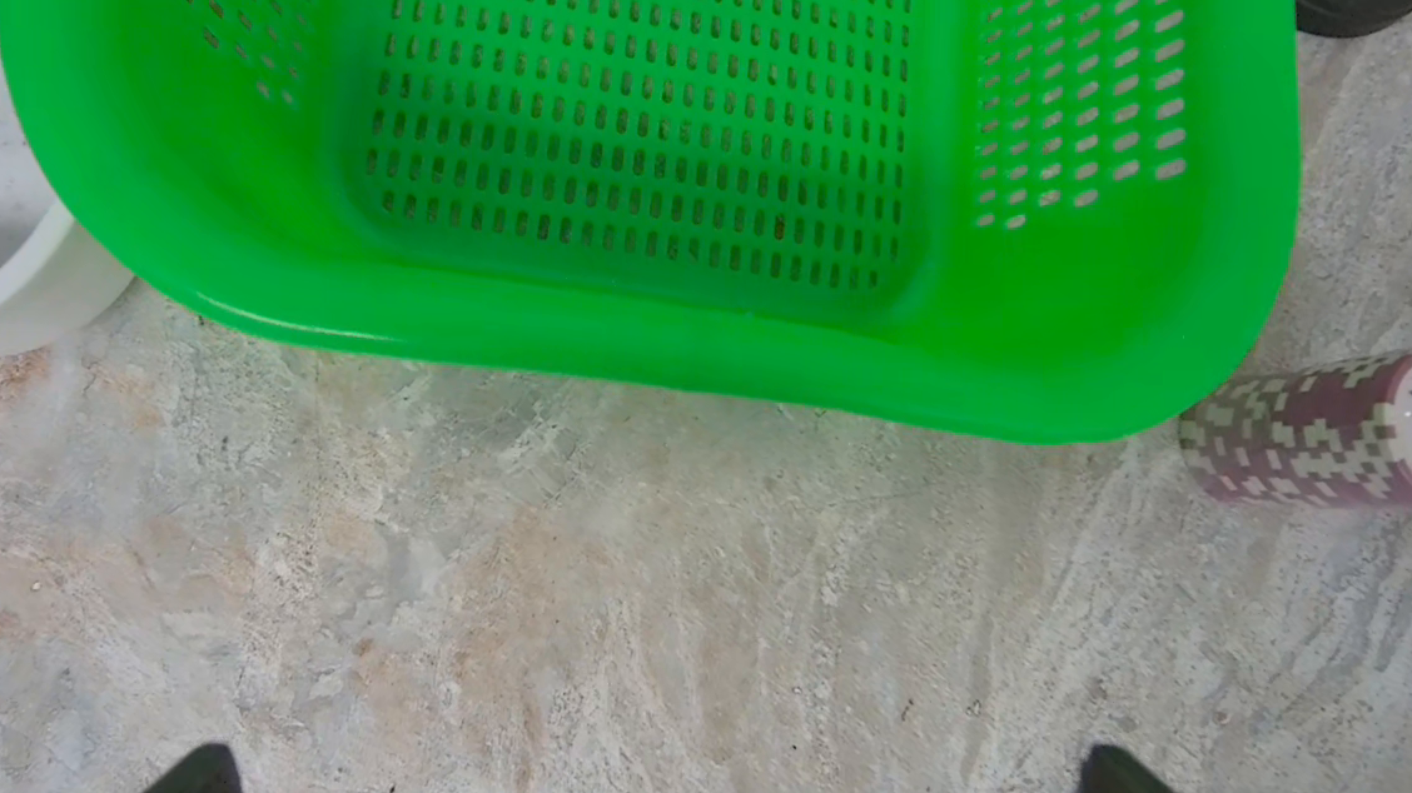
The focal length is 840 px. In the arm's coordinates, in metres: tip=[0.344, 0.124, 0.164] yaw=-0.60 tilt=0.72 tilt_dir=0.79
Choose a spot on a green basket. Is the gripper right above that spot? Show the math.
Green basket: at (652, 340)
Where the gripper would land: (566, 630)
Error right in the image ~ 0.008 m
Error up in the image ~ 0.059 m
Image right, in the arm's axes = (cos(yaw), sin(yaw)) = (cos(-0.60), sin(-0.60)) = (0.825, -0.565)
Image up, in the arm's axes = (-sin(yaw), cos(yaw)) = (0.565, 0.825)
Move = error right * image right + error up * image up = 0.008 * (0.825, -0.565) + 0.059 * (0.565, 0.825) = (0.040, 0.044) m
Target = tip + move = (0.344, 0.124) + (0.040, 0.044) = (0.384, 0.168) m
Distance to move = sqrt(0.040**2 + 0.044**2) = 0.059 m
Lined up (within 0.02 m)? 0.059 >= 0.02, so no
